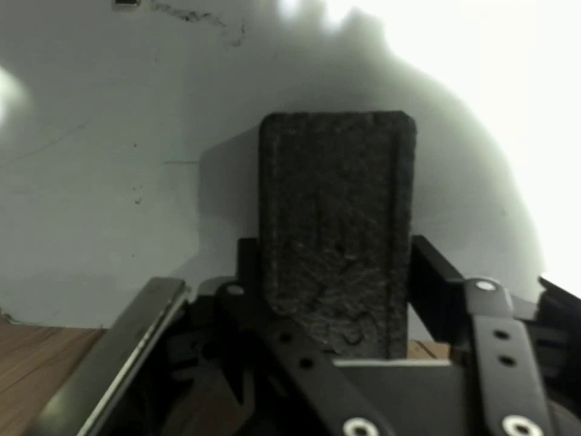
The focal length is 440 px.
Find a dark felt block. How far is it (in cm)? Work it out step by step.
Pixel: (338, 193)
Opposite edges: (258, 230), (410, 235)
Size in the image = √((410 - 258)² + (235 - 230)²) = 152 px
Physical size ≈ 5.1 cm
Distance = focal length · physical size / size in the image = 440 · 5.1 / 152 = 14.8 cm
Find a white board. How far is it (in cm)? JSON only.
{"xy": [74, 200], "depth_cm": 19.2}
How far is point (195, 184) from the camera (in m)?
0.182
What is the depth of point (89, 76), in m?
0.187
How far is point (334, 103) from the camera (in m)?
0.171
